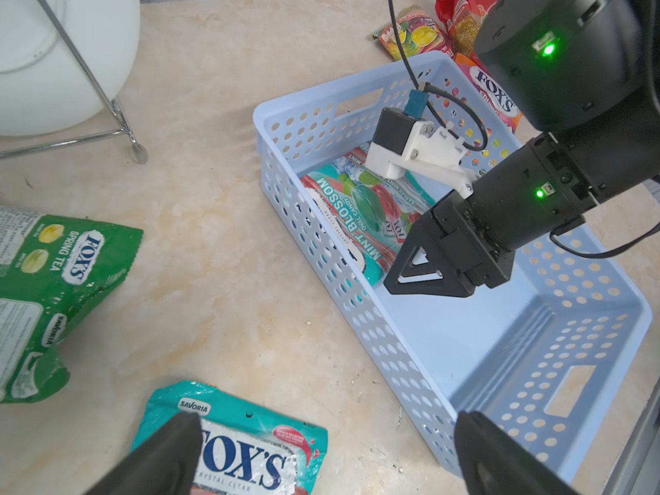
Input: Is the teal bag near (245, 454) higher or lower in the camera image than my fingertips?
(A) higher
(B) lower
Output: B
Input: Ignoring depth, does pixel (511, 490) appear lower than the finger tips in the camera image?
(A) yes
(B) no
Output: A
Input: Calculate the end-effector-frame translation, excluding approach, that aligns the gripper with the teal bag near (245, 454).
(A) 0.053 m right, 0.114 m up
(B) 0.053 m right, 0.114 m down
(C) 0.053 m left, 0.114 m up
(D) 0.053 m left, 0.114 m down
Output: D
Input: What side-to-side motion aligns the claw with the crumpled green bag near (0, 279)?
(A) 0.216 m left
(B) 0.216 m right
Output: A
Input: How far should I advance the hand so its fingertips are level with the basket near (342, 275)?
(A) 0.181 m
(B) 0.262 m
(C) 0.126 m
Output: C
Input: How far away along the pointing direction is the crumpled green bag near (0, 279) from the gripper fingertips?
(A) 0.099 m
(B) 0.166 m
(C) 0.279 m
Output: A
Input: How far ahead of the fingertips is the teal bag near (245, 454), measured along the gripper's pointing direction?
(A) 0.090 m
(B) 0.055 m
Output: B
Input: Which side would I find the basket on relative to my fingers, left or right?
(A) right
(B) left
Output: A
